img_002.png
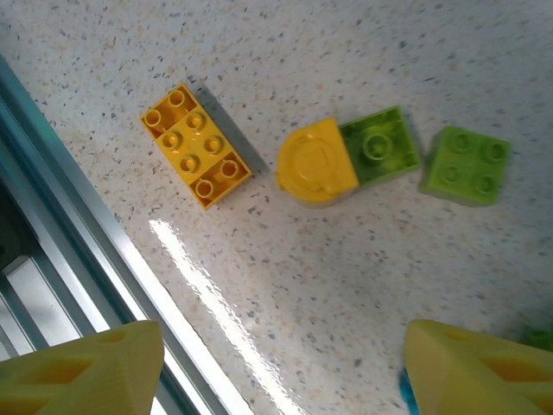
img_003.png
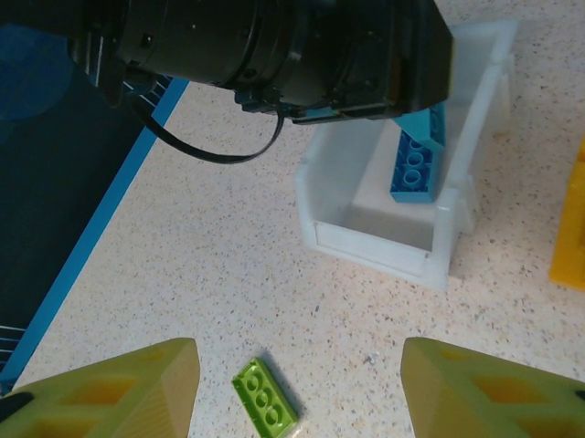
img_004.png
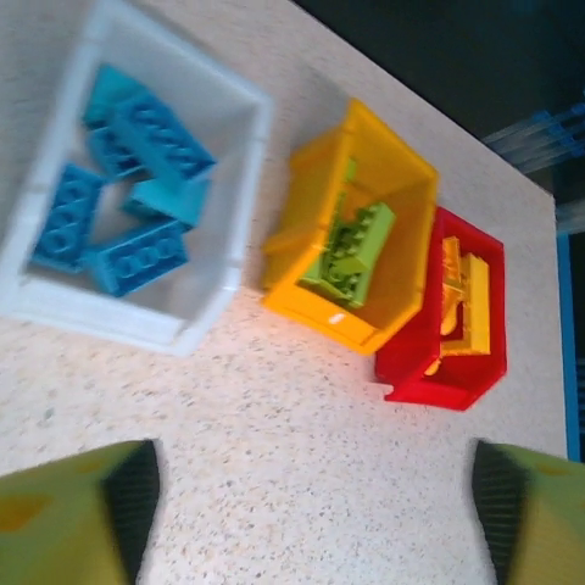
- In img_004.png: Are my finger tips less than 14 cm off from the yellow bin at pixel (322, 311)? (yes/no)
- No
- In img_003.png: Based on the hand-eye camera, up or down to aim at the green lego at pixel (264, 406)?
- Needs to go down.
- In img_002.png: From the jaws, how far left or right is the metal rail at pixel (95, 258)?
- 11.1 cm to the left to line up with the metal rail at pixel (95, 258).
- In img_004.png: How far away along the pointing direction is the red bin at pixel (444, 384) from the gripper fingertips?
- Roughly 30.7 cm ahead of the tips.
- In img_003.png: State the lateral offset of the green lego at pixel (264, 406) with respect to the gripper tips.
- For the green lego at pixel (264, 406): 2.6 cm to the left.
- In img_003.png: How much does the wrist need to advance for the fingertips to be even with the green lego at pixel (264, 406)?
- That'd be 12.4 cm.
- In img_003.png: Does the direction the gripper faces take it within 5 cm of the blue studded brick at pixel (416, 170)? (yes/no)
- No
